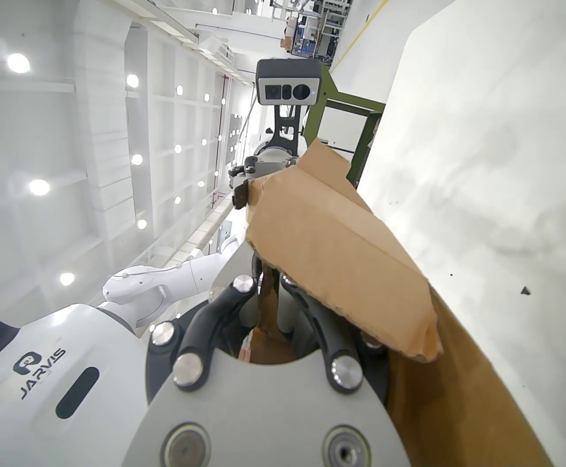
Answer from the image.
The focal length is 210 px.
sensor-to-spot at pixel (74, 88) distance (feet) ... 9.4
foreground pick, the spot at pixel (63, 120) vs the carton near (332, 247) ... carton near (332, 247)
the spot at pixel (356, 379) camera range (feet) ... 0.2
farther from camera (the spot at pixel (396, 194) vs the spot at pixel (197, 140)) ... spot at pixel (197, 140)
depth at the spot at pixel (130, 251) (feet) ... 14.0
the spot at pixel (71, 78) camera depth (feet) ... 9.1
